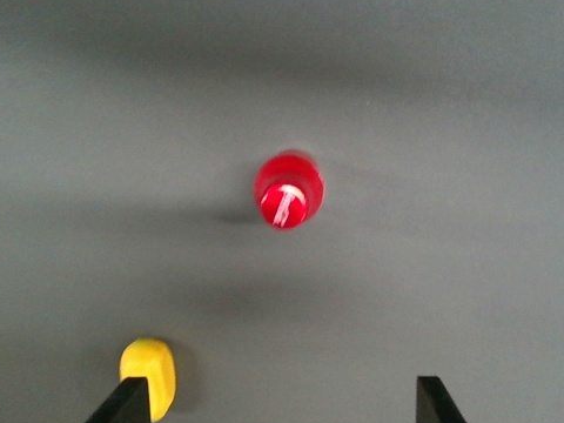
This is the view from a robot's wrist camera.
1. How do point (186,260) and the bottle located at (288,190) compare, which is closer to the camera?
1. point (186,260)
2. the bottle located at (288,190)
2. the bottle located at (288,190)
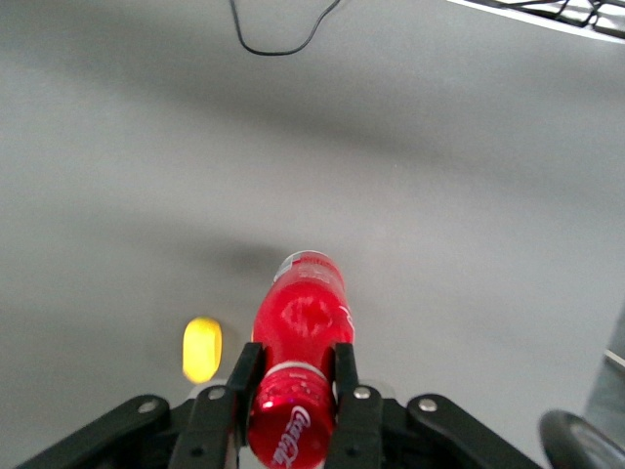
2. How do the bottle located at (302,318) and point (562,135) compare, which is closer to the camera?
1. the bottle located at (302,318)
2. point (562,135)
1. the bottle located at (302,318)
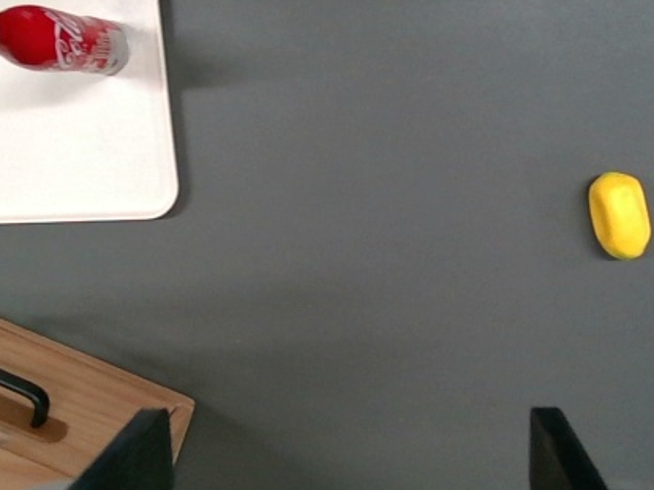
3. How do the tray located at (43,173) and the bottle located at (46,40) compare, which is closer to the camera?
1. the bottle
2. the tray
1. the bottle
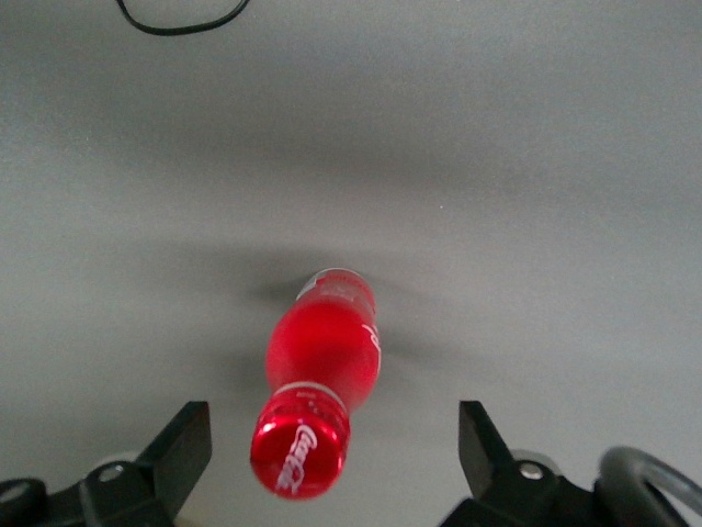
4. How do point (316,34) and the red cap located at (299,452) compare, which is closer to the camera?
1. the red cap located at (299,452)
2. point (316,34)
1. the red cap located at (299,452)
